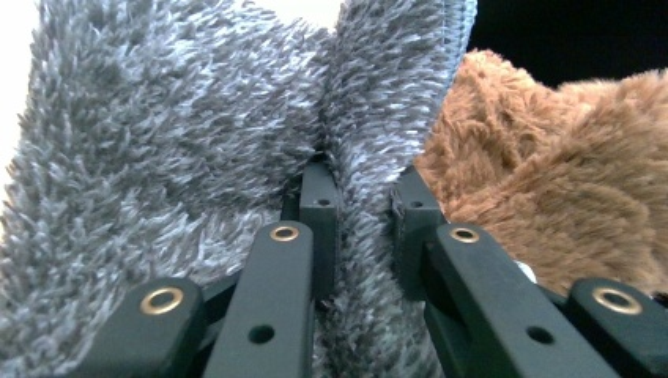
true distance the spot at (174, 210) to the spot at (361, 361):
7 centimetres.
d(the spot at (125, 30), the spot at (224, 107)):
3 centimetres.
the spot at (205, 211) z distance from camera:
12 centimetres.
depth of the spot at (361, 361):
9 centimetres.
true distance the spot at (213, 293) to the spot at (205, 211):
5 centimetres.
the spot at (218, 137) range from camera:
11 centimetres.
